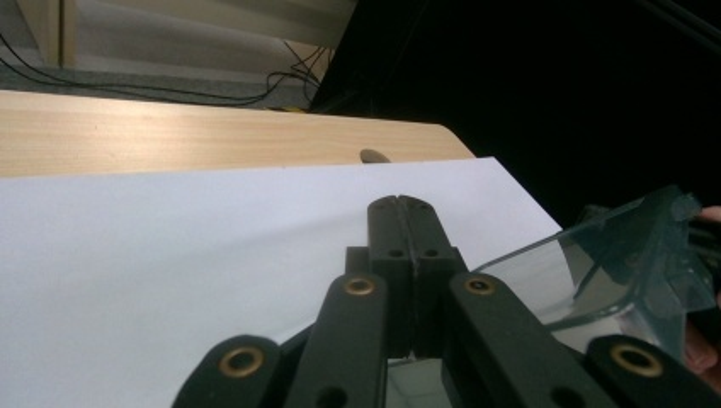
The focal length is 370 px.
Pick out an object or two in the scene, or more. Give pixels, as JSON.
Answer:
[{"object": "lid", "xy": [613, 262]}]

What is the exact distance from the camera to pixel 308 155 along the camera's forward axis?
0.379 m

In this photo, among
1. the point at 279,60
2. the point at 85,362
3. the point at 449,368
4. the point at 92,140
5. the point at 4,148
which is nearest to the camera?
the point at 449,368

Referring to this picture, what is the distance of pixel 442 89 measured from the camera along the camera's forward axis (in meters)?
1.209

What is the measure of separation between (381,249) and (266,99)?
1.749 meters

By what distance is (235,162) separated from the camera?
0.317m

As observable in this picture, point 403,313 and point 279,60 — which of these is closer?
point 403,313

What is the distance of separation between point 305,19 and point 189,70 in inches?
21.16

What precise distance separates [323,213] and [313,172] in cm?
4.7

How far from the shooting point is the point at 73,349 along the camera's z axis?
0.508 ft

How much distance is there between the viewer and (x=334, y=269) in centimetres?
25.9

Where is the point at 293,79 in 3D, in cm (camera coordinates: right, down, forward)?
(-35.9, -66.4, 195.7)

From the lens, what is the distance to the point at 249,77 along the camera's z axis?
175.8 centimetres

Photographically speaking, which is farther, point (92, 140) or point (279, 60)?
point (279, 60)

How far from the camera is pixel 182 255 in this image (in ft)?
0.682

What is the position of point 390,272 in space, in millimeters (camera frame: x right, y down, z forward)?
(6, 15, 79)

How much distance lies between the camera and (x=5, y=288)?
0.515 feet

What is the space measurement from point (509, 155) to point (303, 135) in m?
0.810
